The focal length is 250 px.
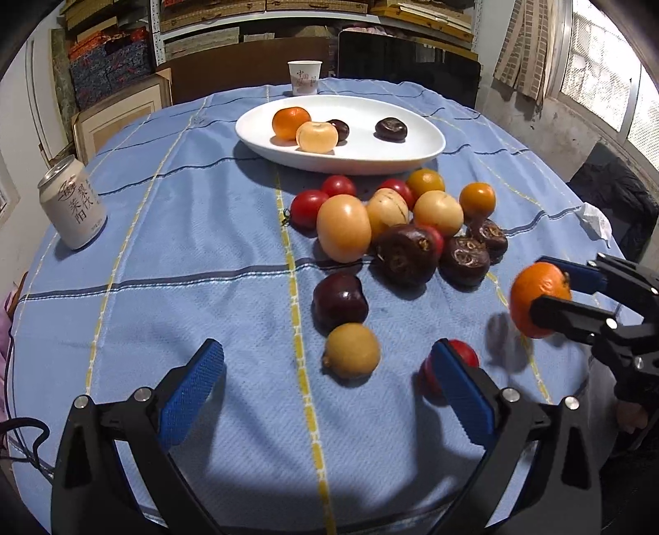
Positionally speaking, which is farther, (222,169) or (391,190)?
(222,169)

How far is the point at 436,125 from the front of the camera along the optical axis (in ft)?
1.245

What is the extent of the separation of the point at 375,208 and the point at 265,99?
0.466 metres

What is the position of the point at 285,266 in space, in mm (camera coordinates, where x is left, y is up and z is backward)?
(27, 3, -172)

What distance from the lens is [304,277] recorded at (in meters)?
0.167

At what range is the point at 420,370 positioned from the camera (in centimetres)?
12.9

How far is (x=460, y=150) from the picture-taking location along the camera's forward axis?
308 millimetres

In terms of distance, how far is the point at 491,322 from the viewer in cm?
14.8

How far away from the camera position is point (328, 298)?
0.134m

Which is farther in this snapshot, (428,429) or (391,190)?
(391,190)

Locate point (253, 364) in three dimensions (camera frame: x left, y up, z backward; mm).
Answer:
(40, -51, -129)

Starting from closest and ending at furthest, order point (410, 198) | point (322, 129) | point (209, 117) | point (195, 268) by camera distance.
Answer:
point (195, 268) → point (410, 198) → point (322, 129) → point (209, 117)

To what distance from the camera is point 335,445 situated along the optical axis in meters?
0.105

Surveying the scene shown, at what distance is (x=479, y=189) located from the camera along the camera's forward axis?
19.5 cm

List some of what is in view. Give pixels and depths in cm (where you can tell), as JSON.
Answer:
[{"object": "paper cup", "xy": [303, 78], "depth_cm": 41.4}, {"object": "round table", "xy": [164, 255], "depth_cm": 17.4}, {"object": "red tomato", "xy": [465, 358]}, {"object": "small yellow-brown fruit", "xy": [350, 350], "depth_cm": 11.6}, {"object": "drink can", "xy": [73, 210]}]

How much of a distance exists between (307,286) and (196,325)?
0.076 m

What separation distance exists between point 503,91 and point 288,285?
1880 millimetres

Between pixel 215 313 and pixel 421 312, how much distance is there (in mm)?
131
